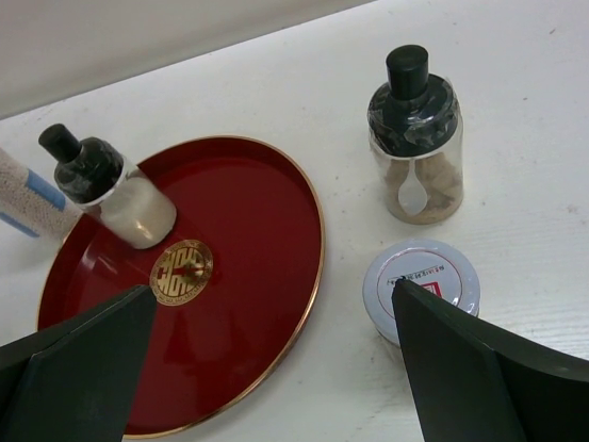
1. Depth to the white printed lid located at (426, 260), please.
Roughly 231 millimeters.
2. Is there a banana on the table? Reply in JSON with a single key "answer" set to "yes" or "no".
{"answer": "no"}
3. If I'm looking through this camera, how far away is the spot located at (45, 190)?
Close to 439 millimeters.
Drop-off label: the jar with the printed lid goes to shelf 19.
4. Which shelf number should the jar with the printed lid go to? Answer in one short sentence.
The jar should go to shelf 19.
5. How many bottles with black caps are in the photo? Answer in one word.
Two
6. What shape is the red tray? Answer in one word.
Round
